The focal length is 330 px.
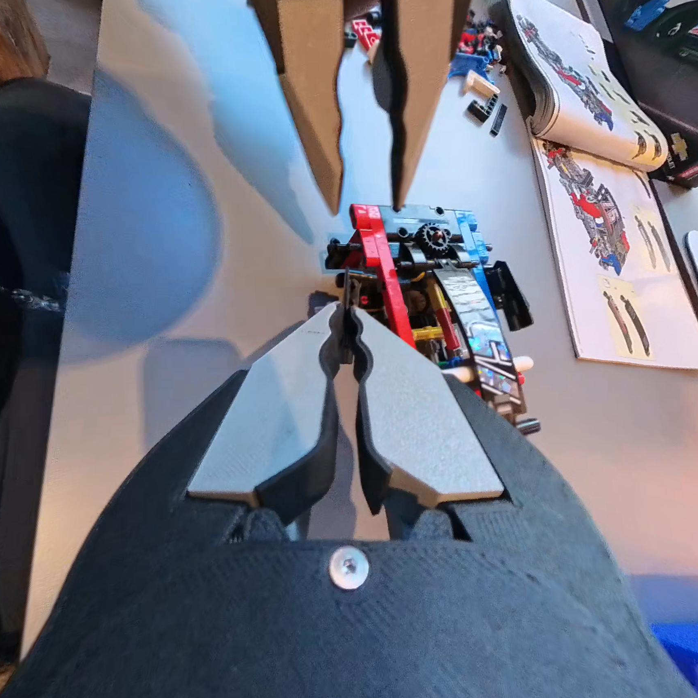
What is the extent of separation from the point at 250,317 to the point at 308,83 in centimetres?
11.9

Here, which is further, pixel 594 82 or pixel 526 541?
pixel 594 82

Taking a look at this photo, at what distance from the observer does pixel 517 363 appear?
17.1 cm

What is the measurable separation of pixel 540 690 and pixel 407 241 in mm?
187

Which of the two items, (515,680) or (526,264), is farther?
(526,264)

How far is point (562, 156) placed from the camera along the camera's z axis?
35.7 cm

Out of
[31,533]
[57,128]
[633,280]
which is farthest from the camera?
[633,280]

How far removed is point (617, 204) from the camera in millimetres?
363

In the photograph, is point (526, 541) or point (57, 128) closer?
point (526, 541)

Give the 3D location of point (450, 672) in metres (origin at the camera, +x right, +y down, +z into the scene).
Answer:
(0.012, 0.040, 0.041)

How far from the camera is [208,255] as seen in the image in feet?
0.646

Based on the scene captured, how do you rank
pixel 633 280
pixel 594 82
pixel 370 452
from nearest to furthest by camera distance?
pixel 370 452, pixel 633 280, pixel 594 82

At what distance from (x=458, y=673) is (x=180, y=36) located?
0.349 metres

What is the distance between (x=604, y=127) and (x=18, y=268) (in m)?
0.550

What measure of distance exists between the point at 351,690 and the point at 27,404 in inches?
10.91

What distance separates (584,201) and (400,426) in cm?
39.5

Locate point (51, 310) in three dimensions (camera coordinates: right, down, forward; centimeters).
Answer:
(-22.1, -2.9, 24.1)

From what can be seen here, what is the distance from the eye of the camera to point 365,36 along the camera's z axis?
0.942 ft

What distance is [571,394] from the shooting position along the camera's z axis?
0.900 ft

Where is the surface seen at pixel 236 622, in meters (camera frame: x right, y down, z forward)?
(-0.015, 0.037, 0.045)

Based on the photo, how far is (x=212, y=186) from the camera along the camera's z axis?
0.209 meters

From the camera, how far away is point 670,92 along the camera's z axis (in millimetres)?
435

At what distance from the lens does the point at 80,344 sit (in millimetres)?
163
